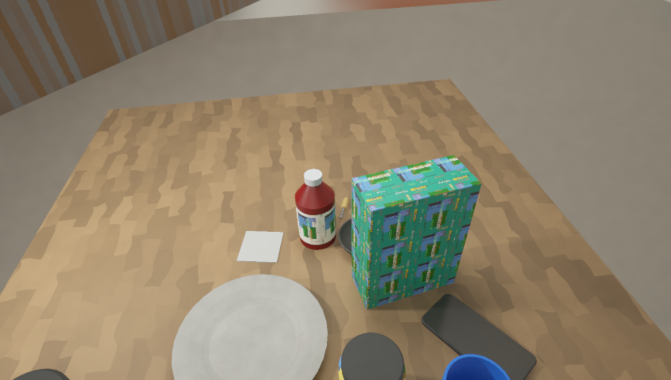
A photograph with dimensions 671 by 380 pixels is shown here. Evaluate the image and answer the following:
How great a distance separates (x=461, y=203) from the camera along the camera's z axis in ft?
1.755

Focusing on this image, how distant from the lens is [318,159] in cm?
94.2

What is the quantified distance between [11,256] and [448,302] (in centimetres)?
217.2

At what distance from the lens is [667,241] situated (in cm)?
186.4

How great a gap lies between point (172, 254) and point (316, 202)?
0.973ft

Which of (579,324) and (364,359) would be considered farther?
(579,324)

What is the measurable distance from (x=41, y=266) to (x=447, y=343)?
2.357ft

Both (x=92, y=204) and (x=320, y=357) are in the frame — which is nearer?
(x=320, y=357)

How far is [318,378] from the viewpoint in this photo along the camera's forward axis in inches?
21.70

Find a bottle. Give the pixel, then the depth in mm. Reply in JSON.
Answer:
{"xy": [316, 211], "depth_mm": 664}

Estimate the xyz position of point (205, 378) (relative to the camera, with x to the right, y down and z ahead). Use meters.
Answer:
(-0.181, 0.261, 0.546)

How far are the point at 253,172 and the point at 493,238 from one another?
1.742 feet

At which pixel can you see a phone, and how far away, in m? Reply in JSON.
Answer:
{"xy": [476, 336], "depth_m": 0.582}

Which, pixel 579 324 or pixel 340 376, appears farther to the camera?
pixel 579 324

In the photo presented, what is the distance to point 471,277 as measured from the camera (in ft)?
2.207

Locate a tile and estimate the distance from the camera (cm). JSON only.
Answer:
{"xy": [260, 247], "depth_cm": 73.4}

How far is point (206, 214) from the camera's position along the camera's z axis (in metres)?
0.807

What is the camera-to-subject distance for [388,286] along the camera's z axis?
607 mm

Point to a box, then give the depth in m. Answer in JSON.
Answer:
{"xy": [410, 228], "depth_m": 0.534}

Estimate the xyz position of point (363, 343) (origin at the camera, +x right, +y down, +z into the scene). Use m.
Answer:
(0.034, 0.186, 0.478)

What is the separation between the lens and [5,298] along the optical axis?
2.186 ft
